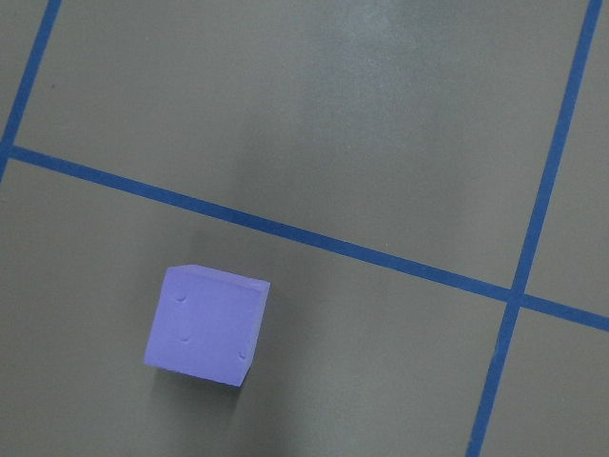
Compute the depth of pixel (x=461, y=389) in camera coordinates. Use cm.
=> 32.3cm
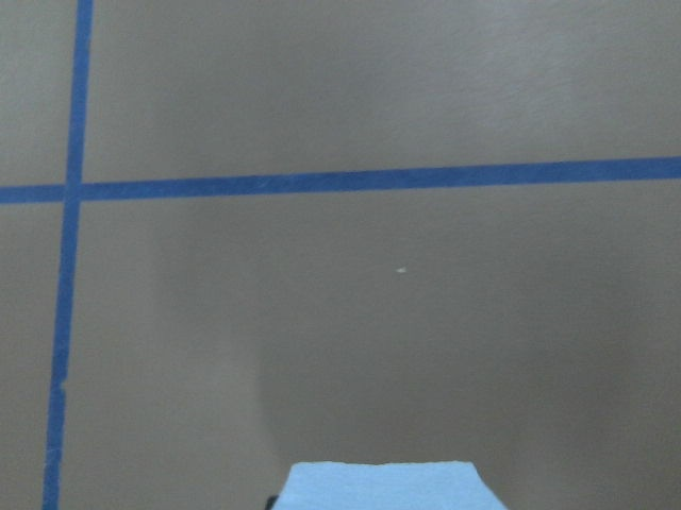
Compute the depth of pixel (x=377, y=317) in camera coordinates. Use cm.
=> 23.6cm
